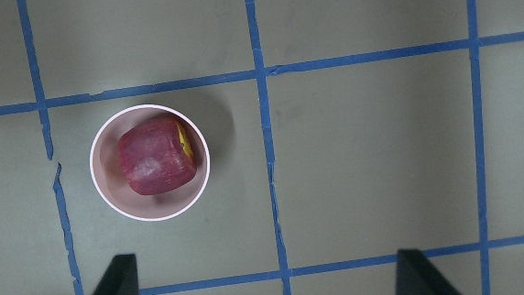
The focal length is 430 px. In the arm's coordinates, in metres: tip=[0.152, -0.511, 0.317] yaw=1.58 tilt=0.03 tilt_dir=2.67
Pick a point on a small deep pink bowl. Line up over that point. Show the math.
Small deep pink bowl: pixel (160, 207)
Where the gripper would land: (242, 138)
Error right in the image ≈ -0.087 m
Error up in the image ≈ -0.063 m
Image right, in the arm's axes = (cos(yaw), sin(yaw)) = (cos(1.58), sin(1.58)) = (-0.009, 1.000)
Image up, in the arm's axes = (-sin(yaw), cos(yaw)) = (-1.000, -0.009)
Move = error right × image right + error up × image up = -0.087 × (-0.009, 1.000) + (-0.063) × (-1.000, -0.009) = (0.064, -0.086) m
Goal = tip + move = (0.152, -0.511) + (0.064, -0.086) = (0.216, -0.597) m
Length of the move = √(0.064² + (-0.086)²) = 0.107 m
Already lined up (within 0.02 m)? 0.107 ≥ 0.02, so no
